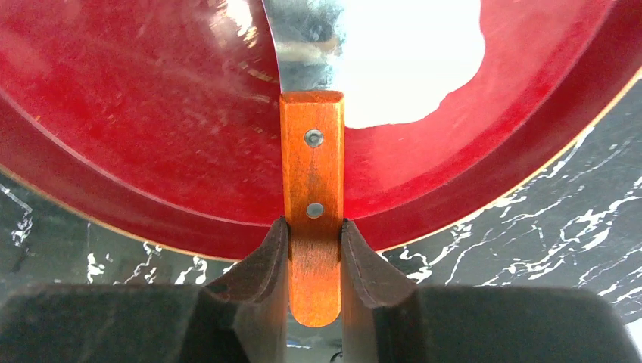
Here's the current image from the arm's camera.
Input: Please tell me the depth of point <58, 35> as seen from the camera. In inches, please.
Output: ~5.3 inches
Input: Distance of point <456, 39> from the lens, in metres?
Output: ~0.147 metres
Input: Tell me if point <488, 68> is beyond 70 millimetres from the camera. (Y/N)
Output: Y
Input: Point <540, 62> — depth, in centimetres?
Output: ~15.9 centimetres
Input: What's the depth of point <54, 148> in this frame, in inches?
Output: ~6.5 inches
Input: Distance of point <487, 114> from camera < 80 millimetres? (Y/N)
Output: N
